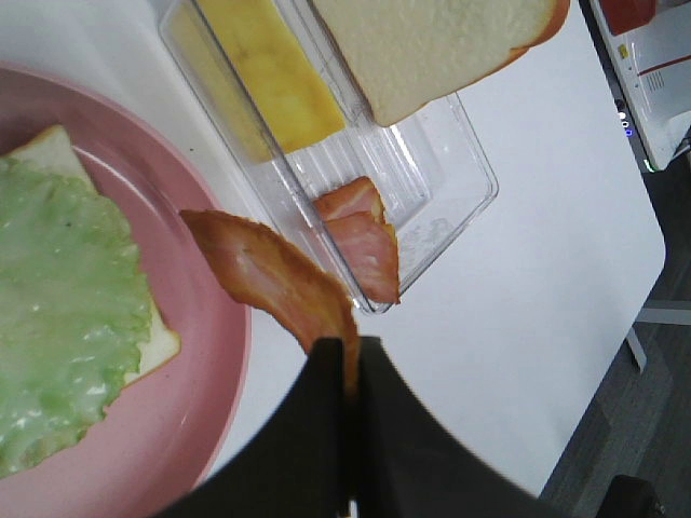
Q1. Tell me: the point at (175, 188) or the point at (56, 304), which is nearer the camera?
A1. The point at (56, 304)

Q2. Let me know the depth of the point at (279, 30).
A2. ~20.9 cm

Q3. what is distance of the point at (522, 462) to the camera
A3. ~41.2 cm

